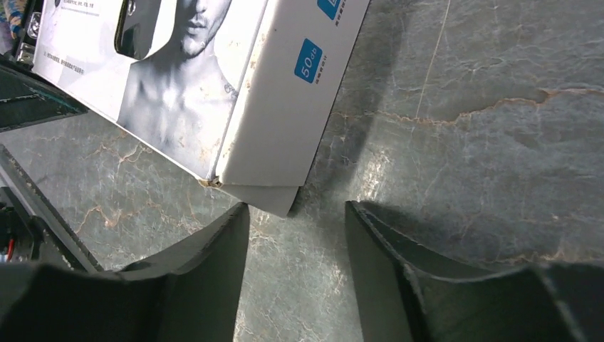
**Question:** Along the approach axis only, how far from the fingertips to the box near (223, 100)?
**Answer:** 1.5 cm

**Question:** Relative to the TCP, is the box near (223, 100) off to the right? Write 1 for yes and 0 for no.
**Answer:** 0

